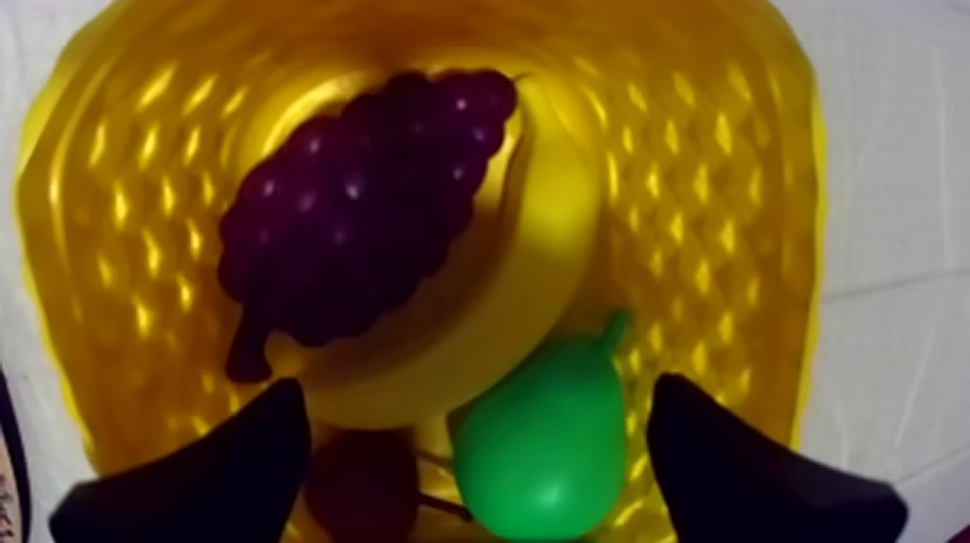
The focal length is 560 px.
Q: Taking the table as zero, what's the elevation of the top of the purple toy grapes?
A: 4.8 cm
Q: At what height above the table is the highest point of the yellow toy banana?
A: 3.6 cm
